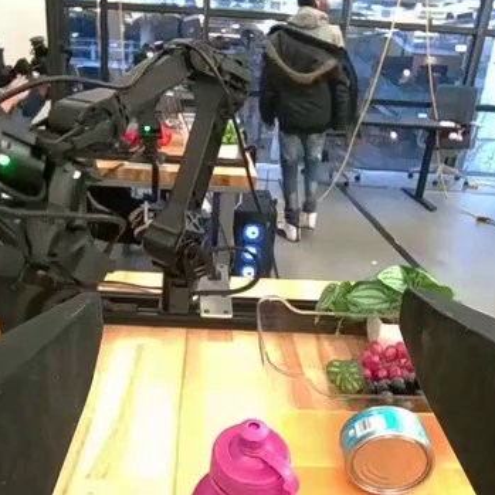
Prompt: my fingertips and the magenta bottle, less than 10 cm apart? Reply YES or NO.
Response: NO

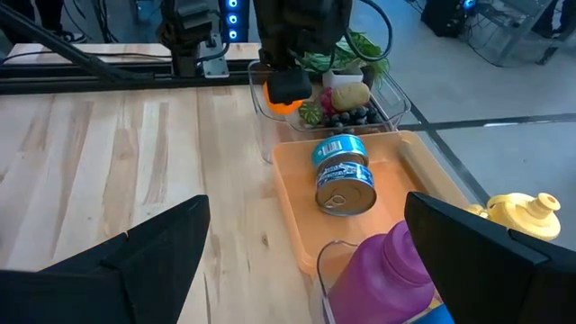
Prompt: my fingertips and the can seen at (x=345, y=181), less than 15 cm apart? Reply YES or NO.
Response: NO

